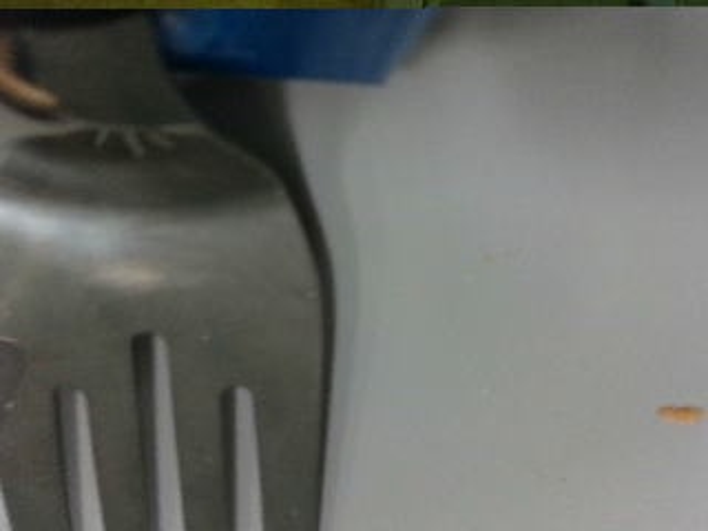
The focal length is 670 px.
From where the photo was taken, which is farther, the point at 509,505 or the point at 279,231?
the point at 509,505

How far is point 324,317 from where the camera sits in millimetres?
88

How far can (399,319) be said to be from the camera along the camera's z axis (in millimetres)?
89

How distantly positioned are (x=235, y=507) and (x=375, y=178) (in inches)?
2.15

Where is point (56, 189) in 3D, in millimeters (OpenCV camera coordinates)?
(-33, -8, 74)

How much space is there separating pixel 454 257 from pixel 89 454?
2.22 inches

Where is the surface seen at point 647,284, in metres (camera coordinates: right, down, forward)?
(0.037, 0.003, 0.090)

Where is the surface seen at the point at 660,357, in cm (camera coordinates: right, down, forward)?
(4.1, 1.3, 9.5)

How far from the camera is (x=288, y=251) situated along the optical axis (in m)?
0.084

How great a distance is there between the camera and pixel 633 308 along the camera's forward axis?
0.091m

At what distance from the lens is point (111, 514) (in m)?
0.100

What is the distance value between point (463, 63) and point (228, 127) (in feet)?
0.090

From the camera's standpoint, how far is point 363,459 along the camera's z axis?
9.9 centimetres

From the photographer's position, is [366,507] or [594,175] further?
[366,507]

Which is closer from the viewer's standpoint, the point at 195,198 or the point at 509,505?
the point at 195,198

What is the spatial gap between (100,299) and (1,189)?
0.054 ft

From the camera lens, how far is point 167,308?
0.278ft

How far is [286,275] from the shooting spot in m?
0.085

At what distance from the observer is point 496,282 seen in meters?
0.088
